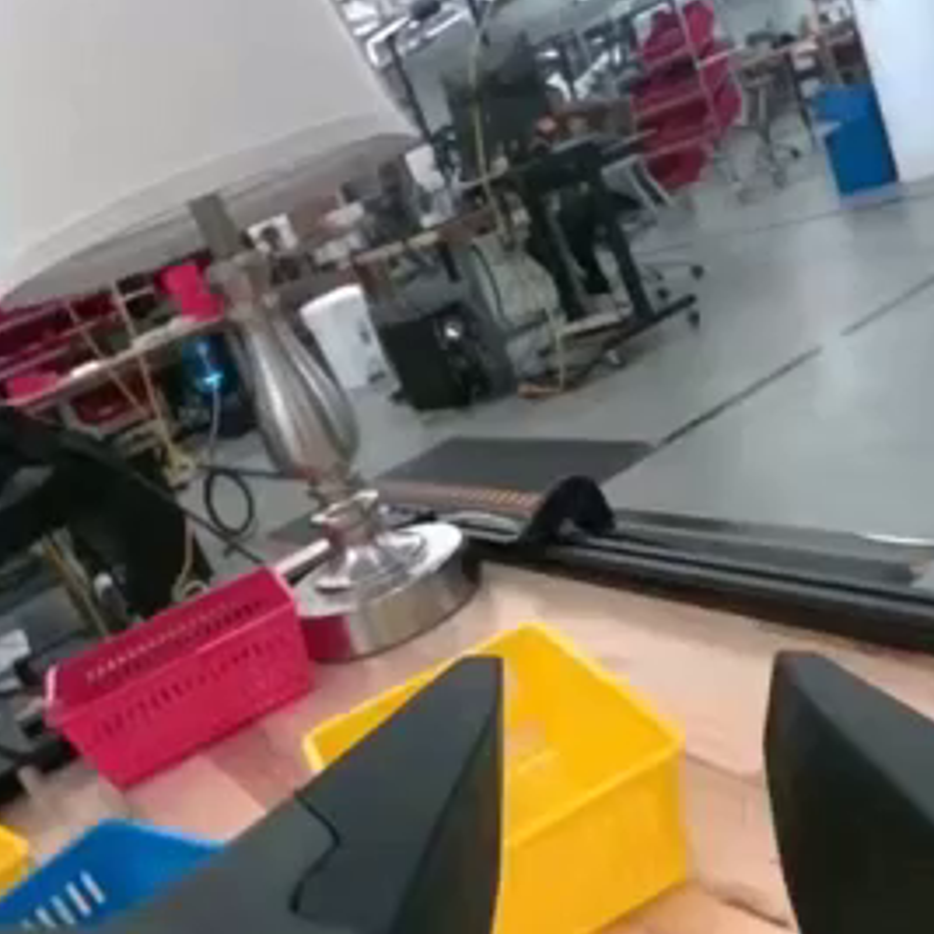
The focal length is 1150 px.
How far is the blue basket at [124, 858] to the yellow basket at [592, 750]? In mm, please. Reply in plain English.
Answer: 188mm or so.
Not the length, the width: how wide is the red basket at [204, 666]? In mm, please. Reply in plain English.
Answer: 141mm, roughly.
